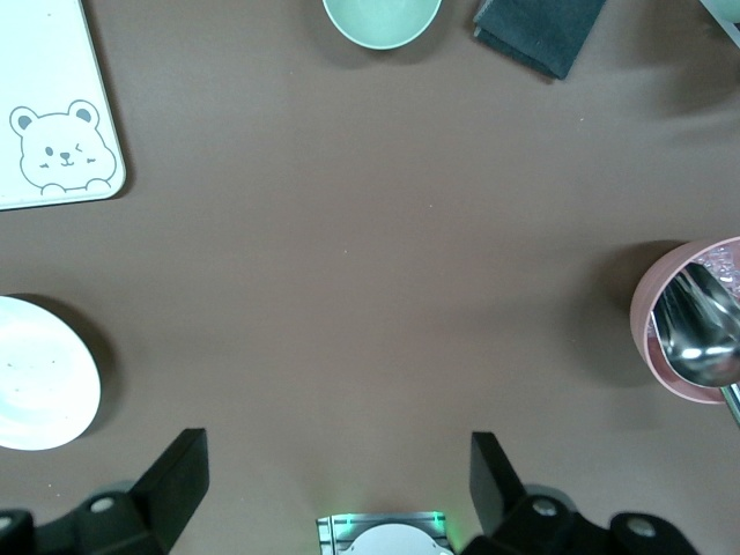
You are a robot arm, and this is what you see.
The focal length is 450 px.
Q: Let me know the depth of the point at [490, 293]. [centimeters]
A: 56.6
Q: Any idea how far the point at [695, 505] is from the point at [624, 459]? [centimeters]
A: 14.2
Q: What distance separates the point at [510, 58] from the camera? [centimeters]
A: 48.6
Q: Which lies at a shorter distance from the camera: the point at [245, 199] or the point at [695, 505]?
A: point at [245, 199]
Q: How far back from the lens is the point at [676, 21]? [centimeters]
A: 47.3
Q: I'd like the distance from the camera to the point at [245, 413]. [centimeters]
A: 62.3
